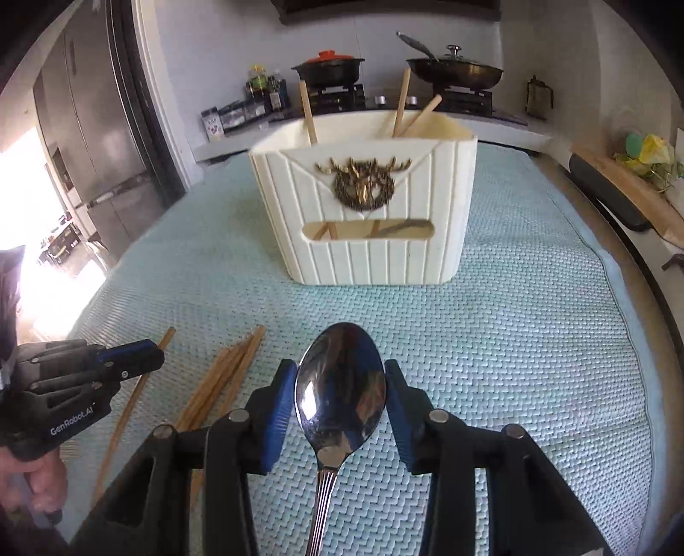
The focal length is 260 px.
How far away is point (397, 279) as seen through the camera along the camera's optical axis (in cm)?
21.4

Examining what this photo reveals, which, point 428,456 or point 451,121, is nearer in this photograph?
point 428,456

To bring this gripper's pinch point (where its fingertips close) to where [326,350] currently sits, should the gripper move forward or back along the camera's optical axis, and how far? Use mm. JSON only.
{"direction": "back", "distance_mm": 18}

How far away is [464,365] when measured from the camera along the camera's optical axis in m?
0.164

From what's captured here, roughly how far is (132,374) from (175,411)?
53mm

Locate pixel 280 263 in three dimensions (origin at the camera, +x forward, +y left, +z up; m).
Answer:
(0.269, 0.060, 0.034)

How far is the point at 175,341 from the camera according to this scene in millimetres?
217

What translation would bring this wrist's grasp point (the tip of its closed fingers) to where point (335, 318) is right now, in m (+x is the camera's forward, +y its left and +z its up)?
(0.077, 0.003, 0.019)

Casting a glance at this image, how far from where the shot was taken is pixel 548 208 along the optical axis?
28.2cm

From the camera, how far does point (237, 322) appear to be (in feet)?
0.726

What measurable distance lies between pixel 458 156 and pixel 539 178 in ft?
1.318

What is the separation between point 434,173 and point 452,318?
110 mm

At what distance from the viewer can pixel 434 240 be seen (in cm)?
18.0

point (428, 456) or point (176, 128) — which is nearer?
point (428, 456)

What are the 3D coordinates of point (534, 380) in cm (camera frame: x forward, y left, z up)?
(14.3, -14.1, -6.1)

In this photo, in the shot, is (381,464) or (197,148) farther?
(197,148)

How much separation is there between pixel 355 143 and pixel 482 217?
0.721 ft

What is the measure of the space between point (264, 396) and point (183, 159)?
33.31 inches

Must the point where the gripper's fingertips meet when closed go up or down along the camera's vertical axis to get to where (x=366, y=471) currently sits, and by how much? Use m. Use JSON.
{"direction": "down", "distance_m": 0.067}

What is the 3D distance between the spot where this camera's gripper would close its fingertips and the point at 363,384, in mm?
29

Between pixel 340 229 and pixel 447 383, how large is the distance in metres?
0.132

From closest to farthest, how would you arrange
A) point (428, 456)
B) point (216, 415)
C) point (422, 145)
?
point (428, 456) → point (422, 145) → point (216, 415)

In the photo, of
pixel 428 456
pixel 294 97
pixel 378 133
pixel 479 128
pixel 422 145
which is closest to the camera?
pixel 428 456

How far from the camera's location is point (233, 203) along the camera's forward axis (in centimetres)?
39.7

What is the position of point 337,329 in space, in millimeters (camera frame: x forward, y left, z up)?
(118, 0, -15)

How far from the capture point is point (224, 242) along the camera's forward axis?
0.318m

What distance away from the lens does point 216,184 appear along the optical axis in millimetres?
490
